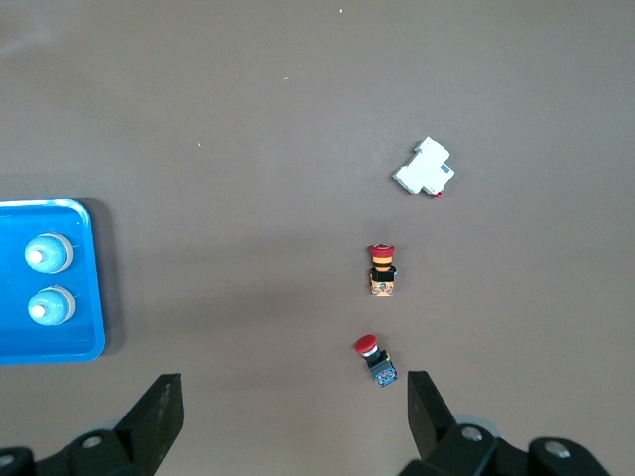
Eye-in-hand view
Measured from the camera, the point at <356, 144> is 0.594 m away.
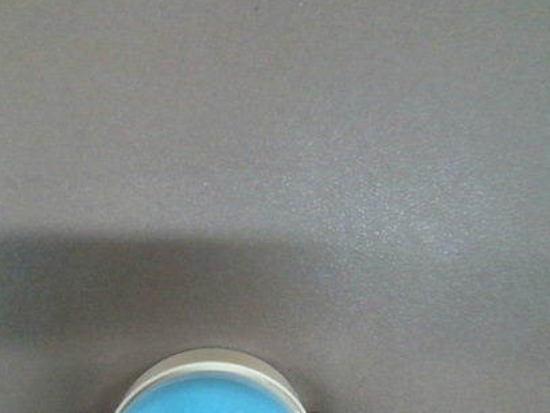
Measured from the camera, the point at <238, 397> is 0.125 m away.
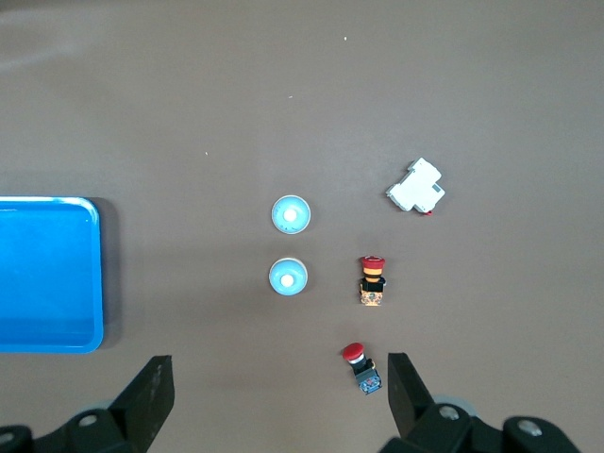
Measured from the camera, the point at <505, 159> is 0.595 m away.
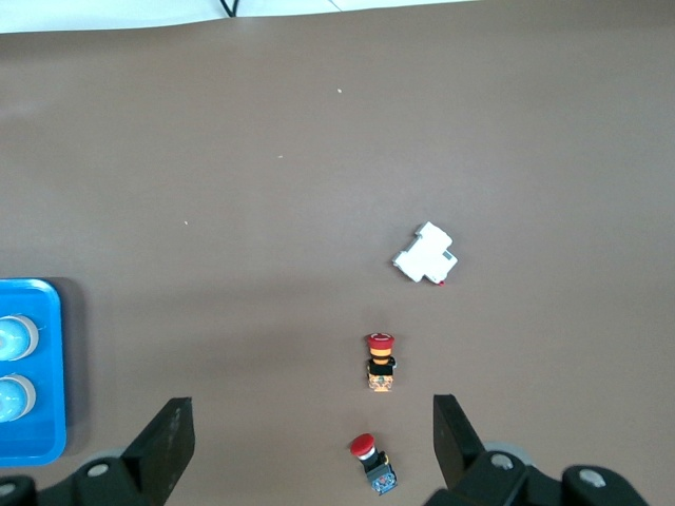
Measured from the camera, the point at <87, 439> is 0.601 m away.
